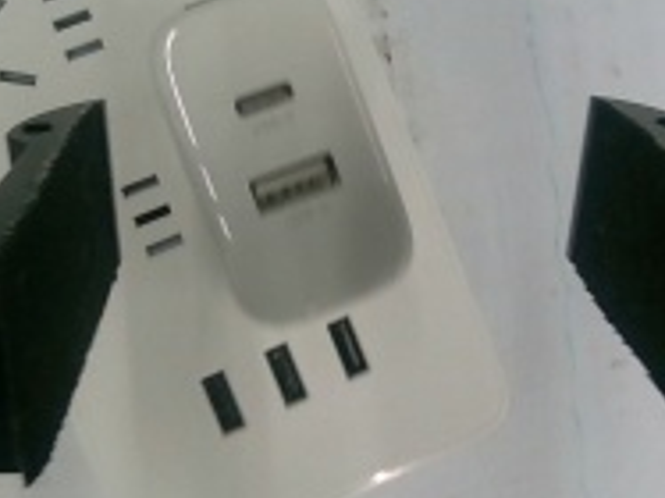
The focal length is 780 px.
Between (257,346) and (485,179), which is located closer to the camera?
(257,346)

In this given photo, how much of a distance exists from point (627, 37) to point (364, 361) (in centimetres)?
11.3

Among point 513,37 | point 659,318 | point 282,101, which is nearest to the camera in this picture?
point 659,318

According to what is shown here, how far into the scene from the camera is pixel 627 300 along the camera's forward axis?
0.104 m

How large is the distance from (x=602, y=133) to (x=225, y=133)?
75mm

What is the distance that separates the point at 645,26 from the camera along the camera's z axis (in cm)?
20.4

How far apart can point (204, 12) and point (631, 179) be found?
0.298 ft

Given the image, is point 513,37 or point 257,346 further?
point 513,37

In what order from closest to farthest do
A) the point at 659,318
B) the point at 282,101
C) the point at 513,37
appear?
the point at 659,318, the point at 282,101, the point at 513,37

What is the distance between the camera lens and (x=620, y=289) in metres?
0.106

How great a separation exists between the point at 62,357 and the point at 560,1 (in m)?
0.162

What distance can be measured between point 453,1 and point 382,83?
4.7 centimetres

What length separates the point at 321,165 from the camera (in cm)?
15.9

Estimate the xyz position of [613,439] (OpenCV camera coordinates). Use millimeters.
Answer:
(72, 49, 208)

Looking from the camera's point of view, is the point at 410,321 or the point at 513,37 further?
the point at 513,37

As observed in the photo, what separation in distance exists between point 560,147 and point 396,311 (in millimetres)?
71

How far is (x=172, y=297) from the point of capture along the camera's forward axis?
0.506ft

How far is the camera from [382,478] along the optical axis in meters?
0.165

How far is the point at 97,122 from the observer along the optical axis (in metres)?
0.109

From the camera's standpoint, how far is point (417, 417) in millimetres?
166

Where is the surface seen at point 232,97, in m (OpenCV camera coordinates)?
(-0.020, -0.031, 0.155)

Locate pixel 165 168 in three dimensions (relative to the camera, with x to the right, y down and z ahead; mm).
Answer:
(-34, -16, 153)

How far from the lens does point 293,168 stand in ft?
0.517
